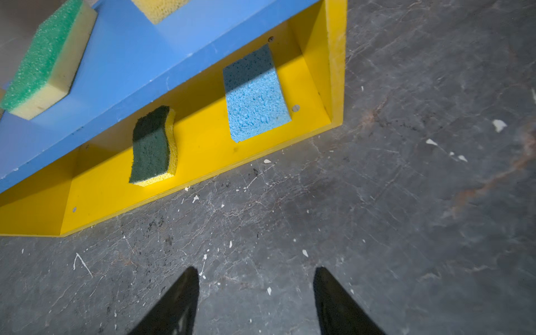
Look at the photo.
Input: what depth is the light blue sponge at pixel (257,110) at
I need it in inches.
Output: Close to 9.1 in.
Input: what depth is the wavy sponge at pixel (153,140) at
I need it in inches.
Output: Close to 10.9 in.
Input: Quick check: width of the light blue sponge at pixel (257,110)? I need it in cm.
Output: I'd say 7.5 cm.
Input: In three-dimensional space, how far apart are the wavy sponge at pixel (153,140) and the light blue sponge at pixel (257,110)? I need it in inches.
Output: The distance is about 6.4 in.
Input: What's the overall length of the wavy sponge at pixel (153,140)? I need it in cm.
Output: Roughly 11.3 cm at its longest.
